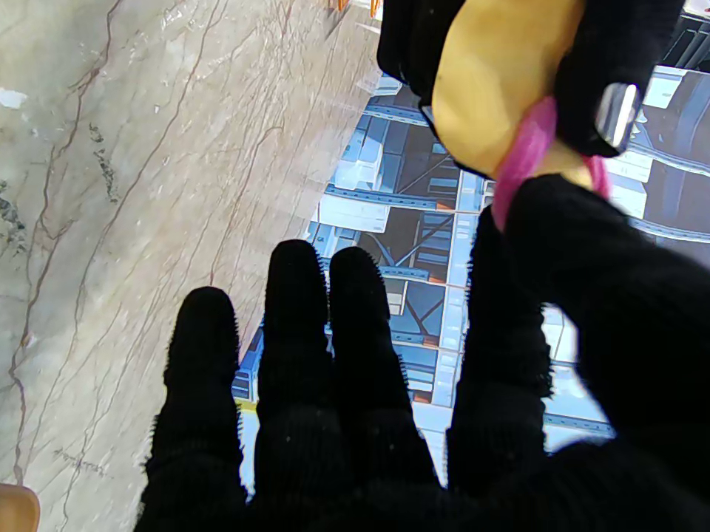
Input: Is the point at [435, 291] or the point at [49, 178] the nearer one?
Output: the point at [49, 178]
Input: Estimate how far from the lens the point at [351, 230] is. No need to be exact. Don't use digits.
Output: sixty-three centimetres
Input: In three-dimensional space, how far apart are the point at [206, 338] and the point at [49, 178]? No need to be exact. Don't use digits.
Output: fourteen centimetres
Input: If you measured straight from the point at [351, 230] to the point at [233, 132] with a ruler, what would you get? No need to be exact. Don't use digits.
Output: thirty-one centimetres
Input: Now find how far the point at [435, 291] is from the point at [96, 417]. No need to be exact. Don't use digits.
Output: forty centimetres
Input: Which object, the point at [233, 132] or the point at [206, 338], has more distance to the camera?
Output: the point at [233, 132]
